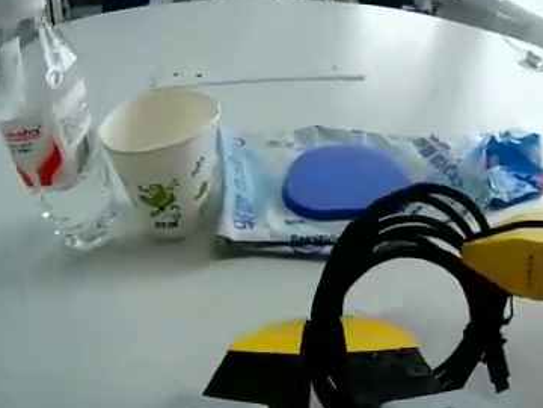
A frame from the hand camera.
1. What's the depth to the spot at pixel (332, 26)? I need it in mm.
approximately 617 millimetres
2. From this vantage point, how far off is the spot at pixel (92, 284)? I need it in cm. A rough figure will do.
approximately 19 centimetres
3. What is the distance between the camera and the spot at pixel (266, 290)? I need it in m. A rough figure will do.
approximately 0.19 metres
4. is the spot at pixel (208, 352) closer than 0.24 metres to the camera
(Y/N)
Y
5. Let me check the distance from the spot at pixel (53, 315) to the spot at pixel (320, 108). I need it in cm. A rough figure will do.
approximately 33 centimetres
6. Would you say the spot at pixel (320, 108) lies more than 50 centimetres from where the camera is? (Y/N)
N
